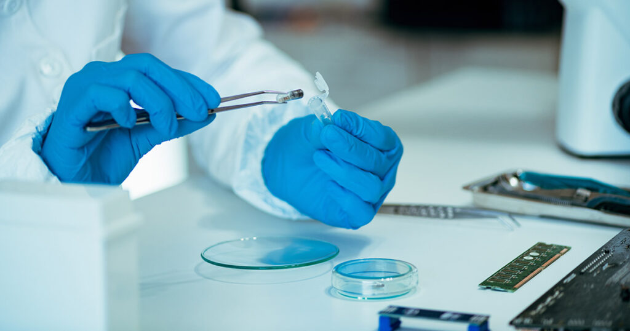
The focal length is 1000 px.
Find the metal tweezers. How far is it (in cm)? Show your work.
Location: (146, 116)
Edges: (85, 127), (303, 93)
Span in pixels = √((303 - 85)² + (127 - 93)²) = 221 px
Actual span ≈ 13.3 cm
Distance = focal length × actual span / span in pixels = 1000 × 13.3 / 221 = 60.2 cm
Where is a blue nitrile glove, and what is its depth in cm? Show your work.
Location: (114, 102)
Edges: (41, 155), (201, 79)
Span in pixels = √((201 - 41)² + (155 - 79)²) = 177 px
Actual span ≈ 10.6 cm
Distance = focal length × actual span / span in pixels = 1000 × 10.6 / 177 = 59.9 cm
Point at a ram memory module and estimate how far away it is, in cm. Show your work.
Location: (524, 267)
Edges: (481, 287), (568, 246)
Span in pixels = √((568 - 481)² + (287 - 246)²) = 96 px
Actual span ≈ 5.8 cm
Distance = focal length × actual span / span in pixels = 1000 × 5.8 / 96 = 60.4 cm
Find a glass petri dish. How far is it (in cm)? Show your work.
Location: (269, 253)
Edges: (201, 254), (338, 250)
Span in pixels = √((338 - 201)² + (254 - 250)²) = 137 px
Actual span ≈ 8.6 cm
Distance = focal length × actual span / span in pixels = 1000 × 8.6 / 137 = 62.8 cm
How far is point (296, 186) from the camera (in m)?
0.688
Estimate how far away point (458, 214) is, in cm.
70.1
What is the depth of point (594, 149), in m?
0.885
